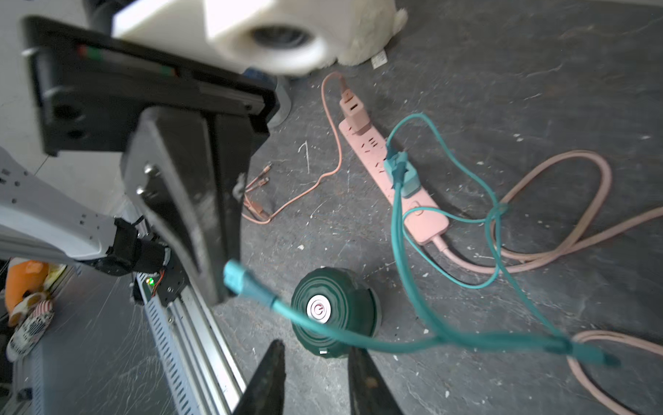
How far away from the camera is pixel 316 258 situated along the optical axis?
0.386 metres

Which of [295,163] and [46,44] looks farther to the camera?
[295,163]

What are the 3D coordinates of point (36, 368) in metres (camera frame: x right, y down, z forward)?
(-0.733, 0.373, 0.565)

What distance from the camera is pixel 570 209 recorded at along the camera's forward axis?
0.951 ft

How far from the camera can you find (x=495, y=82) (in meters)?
0.371

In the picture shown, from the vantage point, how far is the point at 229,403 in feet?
1.192

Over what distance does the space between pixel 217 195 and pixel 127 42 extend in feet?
0.213

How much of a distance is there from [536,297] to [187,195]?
13.53 inches

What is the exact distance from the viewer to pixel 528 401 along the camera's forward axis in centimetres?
25.2

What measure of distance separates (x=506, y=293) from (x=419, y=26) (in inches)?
17.06

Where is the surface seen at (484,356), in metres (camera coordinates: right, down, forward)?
(0.165, 0.151, 0.275)

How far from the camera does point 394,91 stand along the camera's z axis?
0.433 meters

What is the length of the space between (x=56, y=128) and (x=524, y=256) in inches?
15.04

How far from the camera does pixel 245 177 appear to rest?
120mm

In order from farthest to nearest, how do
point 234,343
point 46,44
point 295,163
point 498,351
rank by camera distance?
1. point 295,163
2. point 234,343
3. point 498,351
4. point 46,44

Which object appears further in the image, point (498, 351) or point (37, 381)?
point (37, 381)

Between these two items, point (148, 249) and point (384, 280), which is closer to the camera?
point (384, 280)

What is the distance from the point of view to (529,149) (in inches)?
12.82

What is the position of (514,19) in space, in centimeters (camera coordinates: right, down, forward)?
(27.6, -26.5, 39.1)

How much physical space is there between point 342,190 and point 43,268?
2.934 feet

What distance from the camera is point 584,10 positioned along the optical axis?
1.171ft

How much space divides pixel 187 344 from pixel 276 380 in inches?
18.09

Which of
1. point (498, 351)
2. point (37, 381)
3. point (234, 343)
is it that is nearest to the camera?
point (498, 351)
